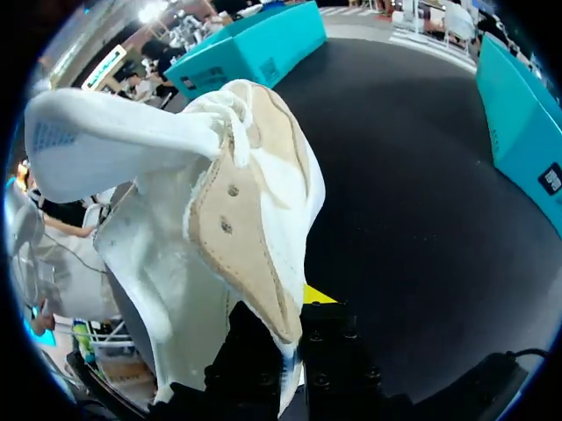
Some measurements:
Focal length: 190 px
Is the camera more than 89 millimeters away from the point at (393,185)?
Yes
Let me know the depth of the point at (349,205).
Its depth is about 19.0 centimeters.
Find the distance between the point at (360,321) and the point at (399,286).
Estimated: 5.2 centimeters.
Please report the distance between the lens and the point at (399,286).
The camera is 14.9 centimeters from the point at (399,286).
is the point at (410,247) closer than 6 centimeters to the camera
No
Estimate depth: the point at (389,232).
16.8 centimeters from the camera.
